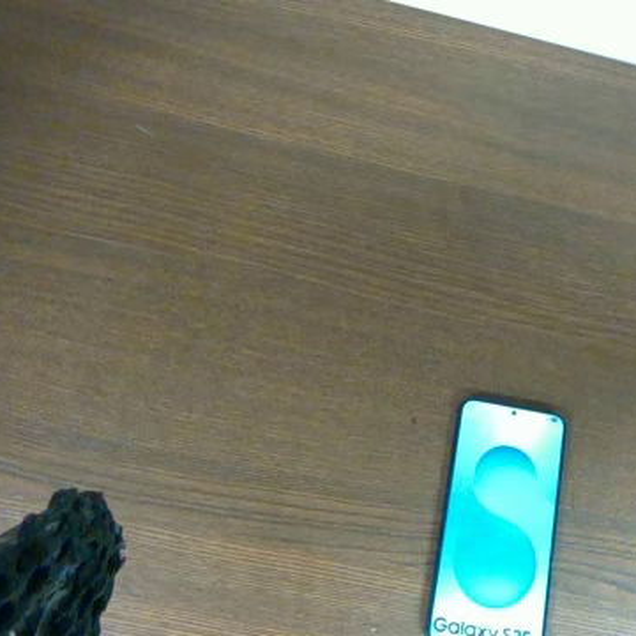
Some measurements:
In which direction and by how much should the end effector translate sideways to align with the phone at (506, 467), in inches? Right: 3.0 inches
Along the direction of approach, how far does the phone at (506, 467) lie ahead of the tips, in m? 0.232 metres
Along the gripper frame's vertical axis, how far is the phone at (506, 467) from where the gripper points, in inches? Down: 7.4 inches
